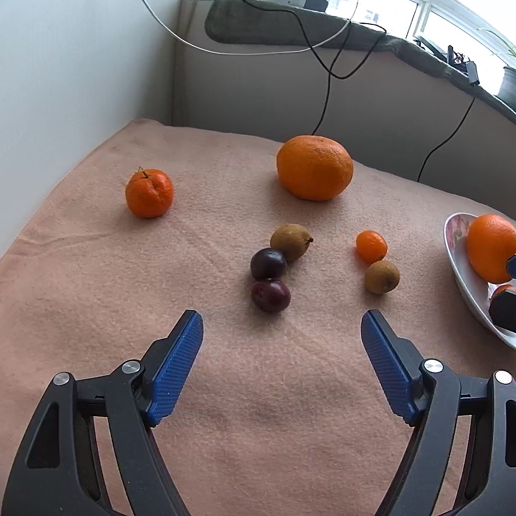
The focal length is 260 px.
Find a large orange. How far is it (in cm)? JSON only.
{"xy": [314, 167], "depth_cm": 21.8}
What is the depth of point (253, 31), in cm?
31.4
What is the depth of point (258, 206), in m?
0.226
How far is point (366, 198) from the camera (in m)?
0.275
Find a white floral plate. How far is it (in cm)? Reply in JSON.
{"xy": [478, 290], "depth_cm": 20.9}
